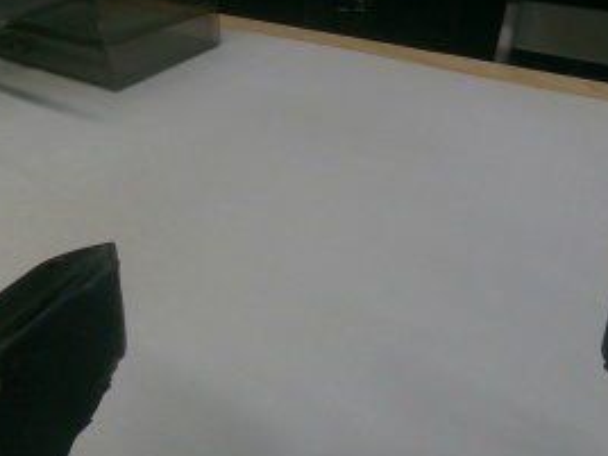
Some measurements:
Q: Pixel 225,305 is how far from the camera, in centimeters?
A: 21.4
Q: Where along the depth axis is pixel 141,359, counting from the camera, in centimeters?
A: 19.2
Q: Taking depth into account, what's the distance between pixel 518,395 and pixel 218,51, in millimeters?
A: 392
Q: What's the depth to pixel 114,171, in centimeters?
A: 29.8
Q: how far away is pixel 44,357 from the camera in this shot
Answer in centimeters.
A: 6.5
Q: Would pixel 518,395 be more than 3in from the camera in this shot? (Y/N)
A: Y.
